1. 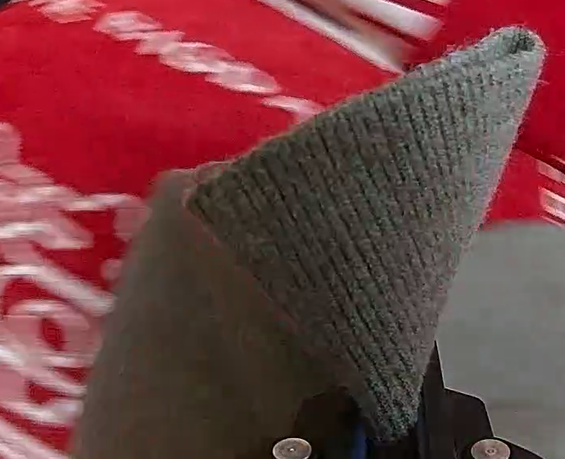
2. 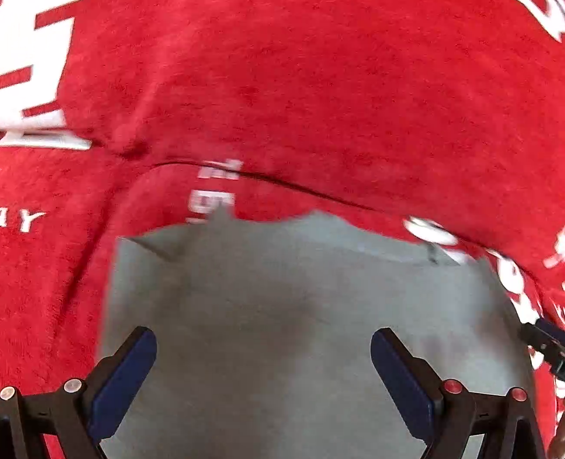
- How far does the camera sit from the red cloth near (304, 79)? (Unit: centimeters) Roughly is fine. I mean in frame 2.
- 17 cm
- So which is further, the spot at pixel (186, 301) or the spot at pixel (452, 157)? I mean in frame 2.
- the spot at pixel (452, 157)
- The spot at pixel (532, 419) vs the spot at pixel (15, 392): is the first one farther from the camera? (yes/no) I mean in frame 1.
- yes
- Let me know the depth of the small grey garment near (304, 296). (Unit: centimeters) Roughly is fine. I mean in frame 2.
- 19 cm
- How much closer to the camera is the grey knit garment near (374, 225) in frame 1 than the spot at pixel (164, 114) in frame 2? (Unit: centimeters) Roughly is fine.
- 11 cm
